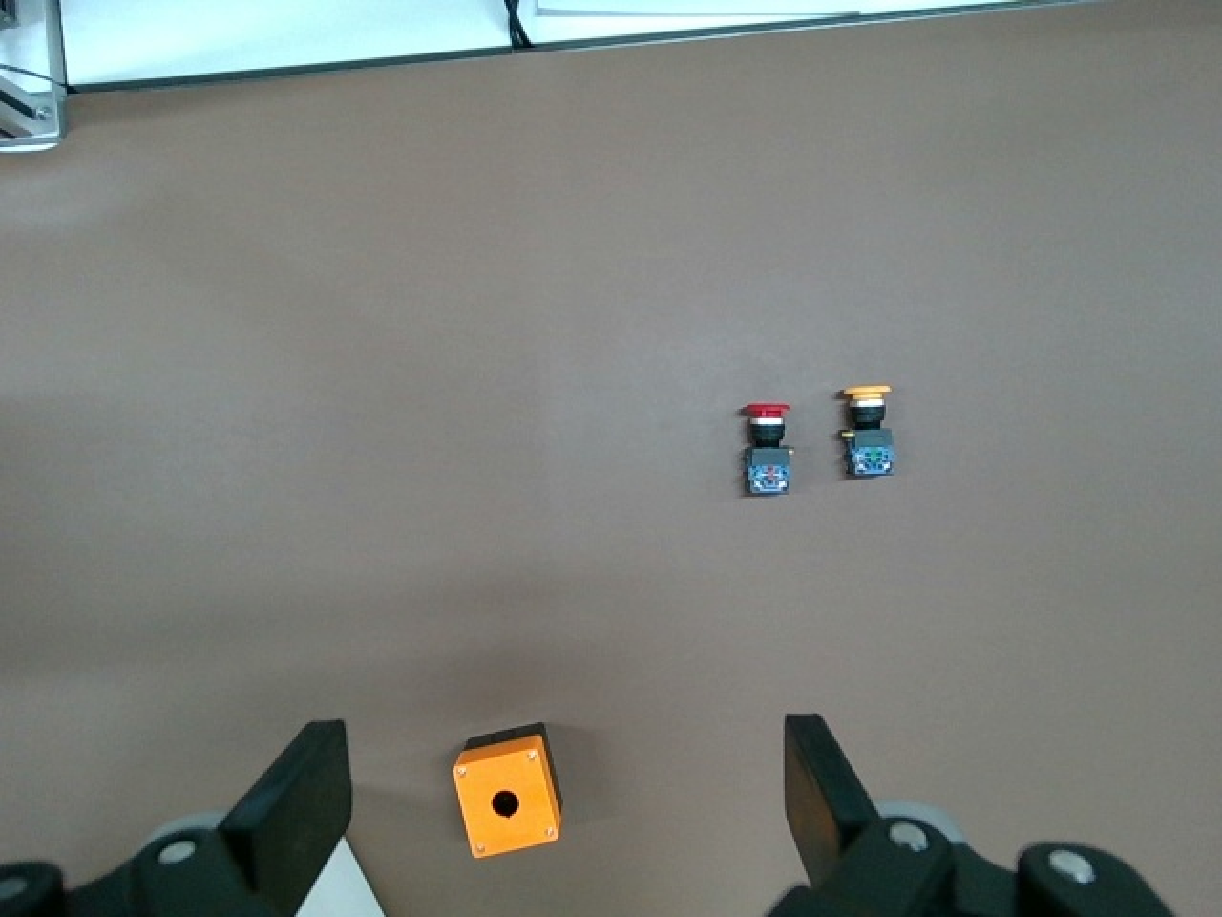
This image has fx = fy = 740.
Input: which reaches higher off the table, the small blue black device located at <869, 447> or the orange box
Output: The orange box.
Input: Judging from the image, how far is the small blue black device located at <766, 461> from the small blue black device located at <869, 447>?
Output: About 3.5 inches.
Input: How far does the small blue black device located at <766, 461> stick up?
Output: About 1.2 inches.
